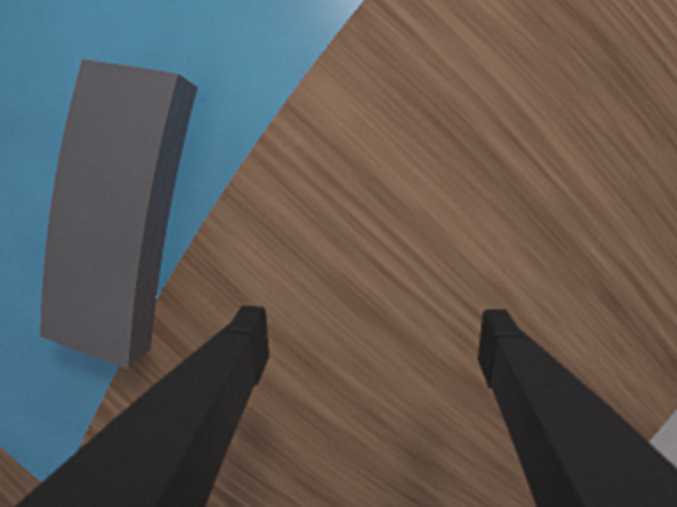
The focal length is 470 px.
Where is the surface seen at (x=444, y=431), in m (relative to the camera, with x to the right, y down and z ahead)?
(0.054, 0.094, 0.226)

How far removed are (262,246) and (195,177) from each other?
4.5 cm

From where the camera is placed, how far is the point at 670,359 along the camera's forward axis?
220 millimetres

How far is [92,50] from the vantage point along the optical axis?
0.660ft

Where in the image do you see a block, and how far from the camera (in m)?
(112, 209), 0.184 m

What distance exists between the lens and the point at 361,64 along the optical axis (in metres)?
0.201

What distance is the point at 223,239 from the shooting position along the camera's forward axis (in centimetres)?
21.4

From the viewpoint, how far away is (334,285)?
8.51 inches

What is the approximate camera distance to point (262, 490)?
0.765ft

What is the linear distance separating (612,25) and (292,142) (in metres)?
0.180

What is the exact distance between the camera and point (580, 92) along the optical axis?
0.658 ft

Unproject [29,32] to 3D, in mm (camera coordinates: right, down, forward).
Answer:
(-176, -118, 199)

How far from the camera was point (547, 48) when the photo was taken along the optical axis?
19.8cm

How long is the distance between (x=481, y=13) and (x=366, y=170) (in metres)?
0.097
